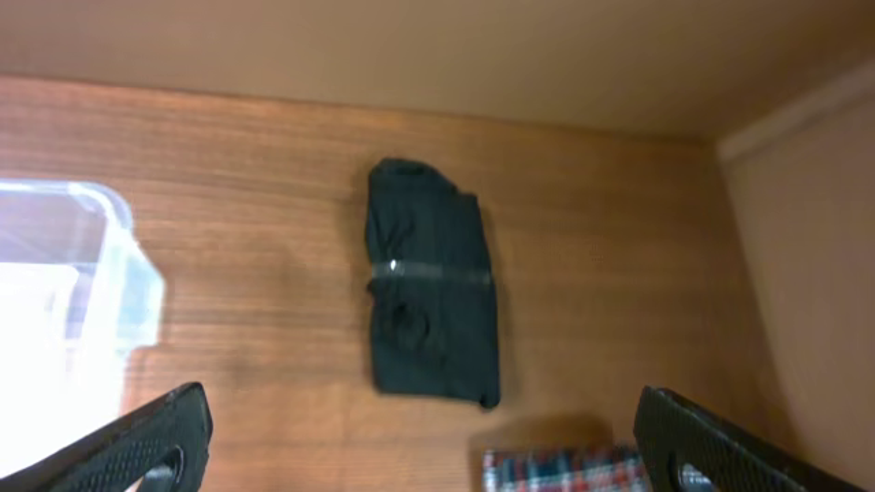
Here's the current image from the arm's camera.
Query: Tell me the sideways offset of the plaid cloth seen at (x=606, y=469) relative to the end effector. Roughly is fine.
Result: I'd say 15cm right.
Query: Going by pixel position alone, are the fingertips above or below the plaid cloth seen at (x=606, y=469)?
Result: The fingertips appear above the plaid cloth seen at (x=606, y=469) in the photo.
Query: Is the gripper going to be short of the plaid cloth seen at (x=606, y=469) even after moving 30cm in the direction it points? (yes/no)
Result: no
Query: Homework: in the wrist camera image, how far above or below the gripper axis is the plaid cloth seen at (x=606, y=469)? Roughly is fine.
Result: Looks like 26cm down.
